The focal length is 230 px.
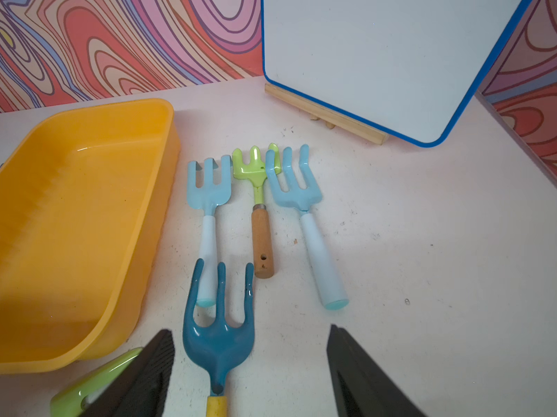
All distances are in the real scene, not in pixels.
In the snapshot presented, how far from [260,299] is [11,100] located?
802mm

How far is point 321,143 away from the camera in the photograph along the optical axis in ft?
1.27

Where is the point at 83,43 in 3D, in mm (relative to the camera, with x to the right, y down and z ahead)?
(-422, -334, 461)

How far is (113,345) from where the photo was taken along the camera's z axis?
0.21 metres

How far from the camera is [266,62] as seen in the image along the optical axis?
0.40m

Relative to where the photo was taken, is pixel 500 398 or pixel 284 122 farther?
pixel 284 122

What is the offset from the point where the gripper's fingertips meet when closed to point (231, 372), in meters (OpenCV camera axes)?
(-0.037, 0.099, 0.130)

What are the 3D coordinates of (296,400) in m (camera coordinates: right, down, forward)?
(0.015, 0.161, 0.213)

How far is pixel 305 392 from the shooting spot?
0.22 meters

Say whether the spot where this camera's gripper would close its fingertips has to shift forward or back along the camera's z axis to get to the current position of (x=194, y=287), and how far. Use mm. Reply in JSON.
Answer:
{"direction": "forward", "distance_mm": 146}

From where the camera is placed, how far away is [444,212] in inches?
12.17

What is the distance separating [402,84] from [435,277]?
204 mm

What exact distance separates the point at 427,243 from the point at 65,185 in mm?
546

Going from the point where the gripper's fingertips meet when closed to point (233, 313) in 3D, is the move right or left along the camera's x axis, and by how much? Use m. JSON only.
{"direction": "left", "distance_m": 0.042}

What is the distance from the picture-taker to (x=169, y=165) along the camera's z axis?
1.059 ft

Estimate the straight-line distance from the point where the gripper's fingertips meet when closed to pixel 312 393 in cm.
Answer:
16.5

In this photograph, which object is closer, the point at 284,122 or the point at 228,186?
the point at 228,186

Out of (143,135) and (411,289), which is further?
(143,135)

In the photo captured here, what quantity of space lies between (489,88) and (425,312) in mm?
450

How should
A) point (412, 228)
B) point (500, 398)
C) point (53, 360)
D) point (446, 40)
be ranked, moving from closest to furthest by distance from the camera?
point (53, 360) → point (500, 398) → point (446, 40) → point (412, 228)

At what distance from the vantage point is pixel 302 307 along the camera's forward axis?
0.26 metres

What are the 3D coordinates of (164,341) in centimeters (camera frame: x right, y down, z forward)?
(-4.2, 4.6, 8.2)

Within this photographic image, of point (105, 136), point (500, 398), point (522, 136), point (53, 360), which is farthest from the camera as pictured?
point (522, 136)

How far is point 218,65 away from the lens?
20.31 inches

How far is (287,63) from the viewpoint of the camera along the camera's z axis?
376mm

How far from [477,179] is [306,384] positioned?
0.32 meters

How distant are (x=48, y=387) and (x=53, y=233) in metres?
0.20
